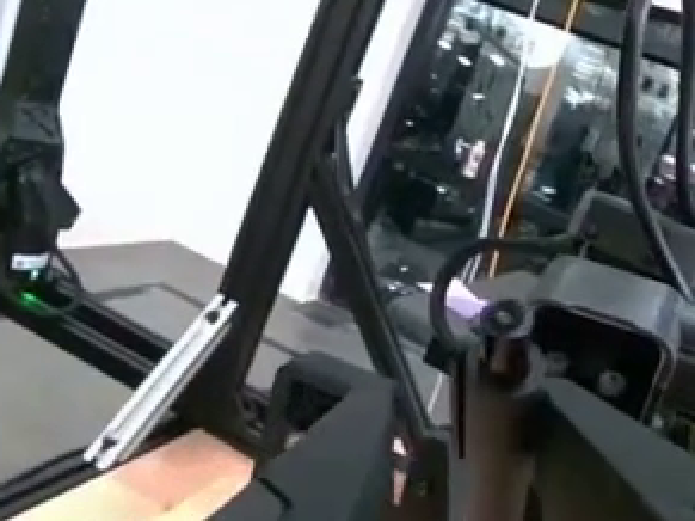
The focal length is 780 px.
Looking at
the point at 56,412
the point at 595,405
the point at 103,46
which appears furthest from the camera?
the point at 103,46

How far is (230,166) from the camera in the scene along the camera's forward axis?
3.352 meters

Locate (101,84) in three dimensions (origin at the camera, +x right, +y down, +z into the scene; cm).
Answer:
(-92.2, -66.1, 299.8)

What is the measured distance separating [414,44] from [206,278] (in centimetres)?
138.6

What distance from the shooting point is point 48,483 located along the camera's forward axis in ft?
1.592

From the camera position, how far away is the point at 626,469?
0.073 meters

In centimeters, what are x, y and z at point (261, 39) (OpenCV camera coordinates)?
(-34.5, -90.0, 320.7)

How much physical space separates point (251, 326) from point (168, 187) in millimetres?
2805

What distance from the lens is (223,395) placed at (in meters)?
0.602

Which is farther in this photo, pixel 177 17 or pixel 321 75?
pixel 177 17

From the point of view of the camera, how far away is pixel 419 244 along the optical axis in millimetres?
3589

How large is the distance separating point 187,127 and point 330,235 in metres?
2.782

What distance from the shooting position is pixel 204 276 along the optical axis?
3.403 metres

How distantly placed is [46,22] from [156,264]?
2.798 metres

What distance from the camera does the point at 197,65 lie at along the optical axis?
313.1 cm

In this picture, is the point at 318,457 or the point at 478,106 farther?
the point at 478,106

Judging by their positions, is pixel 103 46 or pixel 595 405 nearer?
pixel 595 405

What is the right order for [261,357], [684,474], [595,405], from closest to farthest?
[684,474]
[595,405]
[261,357]

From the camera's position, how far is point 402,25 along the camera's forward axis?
134.84 inches

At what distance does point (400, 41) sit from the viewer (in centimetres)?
345.3

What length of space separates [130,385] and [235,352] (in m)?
0.101

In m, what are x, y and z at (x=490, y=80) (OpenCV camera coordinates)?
(0.630, -0.787, 3.365)

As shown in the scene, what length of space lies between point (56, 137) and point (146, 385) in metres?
0.255
